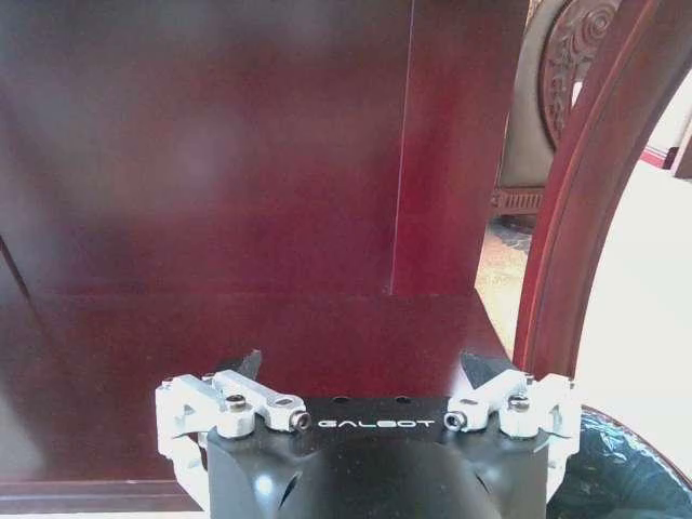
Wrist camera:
Looking through the camera, pixel 305,176 is about 53.9 cm away.
Looking through the camera, pixel 298,55 is about 46.8 cm away.
Looking through the camera, pixel 345,36 is about 45.6 cm away.
Looking through the camera, pixel 401,288 is about 62.8 cm away.
Looking through the camera, pixel 201,164 is about 52.7 cm away.
